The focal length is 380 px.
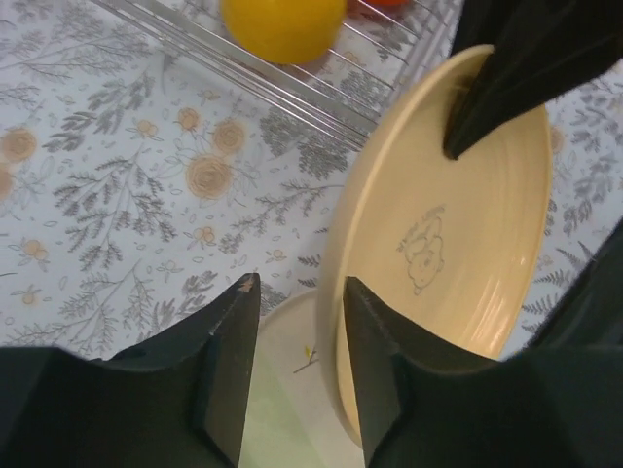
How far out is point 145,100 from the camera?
33.8cm

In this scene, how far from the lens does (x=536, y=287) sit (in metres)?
0.382

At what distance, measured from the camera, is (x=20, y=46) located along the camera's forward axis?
1.070 feet

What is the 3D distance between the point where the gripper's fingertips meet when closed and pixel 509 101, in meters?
0.124

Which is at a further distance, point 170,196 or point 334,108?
point 334,108

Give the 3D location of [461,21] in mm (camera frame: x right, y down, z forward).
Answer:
(68, -93, 164)

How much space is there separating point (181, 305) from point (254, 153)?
150 millimetres

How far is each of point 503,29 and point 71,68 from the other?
34.2 cm

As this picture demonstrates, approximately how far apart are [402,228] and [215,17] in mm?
291

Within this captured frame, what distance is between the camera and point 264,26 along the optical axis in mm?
297

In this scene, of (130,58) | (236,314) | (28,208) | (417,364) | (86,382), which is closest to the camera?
(86,382)

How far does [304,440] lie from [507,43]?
0.326 meters

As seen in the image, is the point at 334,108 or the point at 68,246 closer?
the point at 68,246

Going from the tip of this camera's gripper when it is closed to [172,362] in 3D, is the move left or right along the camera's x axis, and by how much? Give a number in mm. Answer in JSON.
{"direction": "left", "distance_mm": 21}

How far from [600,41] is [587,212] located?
12.17 inches

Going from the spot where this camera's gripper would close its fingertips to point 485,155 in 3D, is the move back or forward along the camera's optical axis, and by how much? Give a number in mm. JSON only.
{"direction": "forward", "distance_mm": 66}

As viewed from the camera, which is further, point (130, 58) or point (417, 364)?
point (130, 58)

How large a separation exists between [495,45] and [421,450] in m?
0.161

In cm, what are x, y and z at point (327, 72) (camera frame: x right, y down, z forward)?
(2.3, -15.8, 36.6)

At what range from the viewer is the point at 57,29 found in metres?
0.332

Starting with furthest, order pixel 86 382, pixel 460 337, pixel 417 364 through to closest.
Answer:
pixel 460 337 > pixel 417 364 > pixel 86 382

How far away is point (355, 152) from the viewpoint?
36.4 centimetres

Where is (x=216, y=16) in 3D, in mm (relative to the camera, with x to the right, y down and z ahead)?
(-81, -206, 353)

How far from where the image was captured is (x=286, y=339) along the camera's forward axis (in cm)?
33.7

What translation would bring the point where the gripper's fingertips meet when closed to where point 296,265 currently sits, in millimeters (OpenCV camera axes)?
(-5, 7, 198)

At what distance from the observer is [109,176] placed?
0.329m

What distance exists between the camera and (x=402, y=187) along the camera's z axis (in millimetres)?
180
